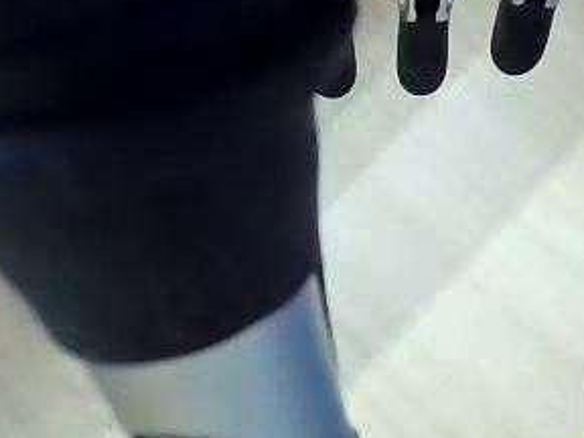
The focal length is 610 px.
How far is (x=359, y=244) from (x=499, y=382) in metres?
0.12

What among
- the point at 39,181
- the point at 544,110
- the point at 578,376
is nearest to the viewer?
the point at 39,181

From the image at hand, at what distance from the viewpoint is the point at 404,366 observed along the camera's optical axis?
1.154 feet

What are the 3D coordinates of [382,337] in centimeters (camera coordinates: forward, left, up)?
(35.8, -5.3, -7.0)

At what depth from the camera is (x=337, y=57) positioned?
6.2cm

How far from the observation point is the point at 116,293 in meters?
0.06

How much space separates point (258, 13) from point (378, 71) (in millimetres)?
360

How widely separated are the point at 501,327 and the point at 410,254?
69mm

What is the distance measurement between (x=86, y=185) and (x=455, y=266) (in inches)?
12.93

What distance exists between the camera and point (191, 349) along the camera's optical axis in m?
0.07

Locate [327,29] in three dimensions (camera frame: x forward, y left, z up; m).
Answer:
(0.060, -0.004, 0.019)

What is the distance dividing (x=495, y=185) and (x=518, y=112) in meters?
0.05

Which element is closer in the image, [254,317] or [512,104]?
[254,317]

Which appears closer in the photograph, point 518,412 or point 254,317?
point 254,317

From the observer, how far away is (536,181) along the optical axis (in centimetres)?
36.4

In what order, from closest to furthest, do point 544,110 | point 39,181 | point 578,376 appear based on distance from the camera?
point 39,181, point 578,376, point 544,110

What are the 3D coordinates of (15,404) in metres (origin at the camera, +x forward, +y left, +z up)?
(0.387, 0.165, -0.112)

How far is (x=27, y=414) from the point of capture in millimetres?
384

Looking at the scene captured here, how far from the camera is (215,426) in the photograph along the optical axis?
0.229ft

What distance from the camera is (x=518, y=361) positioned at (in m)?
0.34

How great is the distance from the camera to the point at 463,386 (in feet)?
1.12

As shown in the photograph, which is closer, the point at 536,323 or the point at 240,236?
the point at 240,236

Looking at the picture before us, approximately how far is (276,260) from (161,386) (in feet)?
0.06
